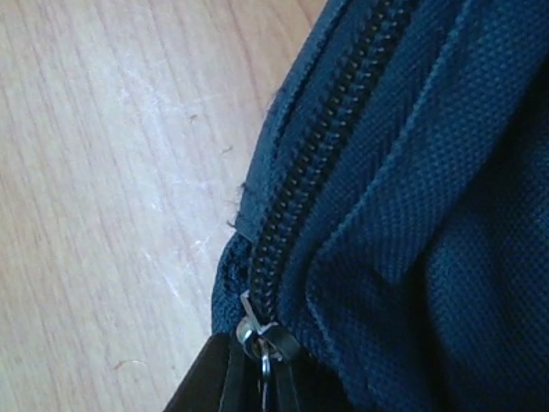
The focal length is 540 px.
how far away is point <450, 167> from the closed zipper at <363, 73>
[centimeters] A rough figure will do.
2

Point to the slider, then give the depth in centimeters.
<263, 339>, 9 centimeters

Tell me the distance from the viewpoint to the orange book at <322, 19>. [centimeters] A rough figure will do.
Orange book not visible.

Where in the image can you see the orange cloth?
No orange cloth in this image.

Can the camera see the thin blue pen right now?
No.

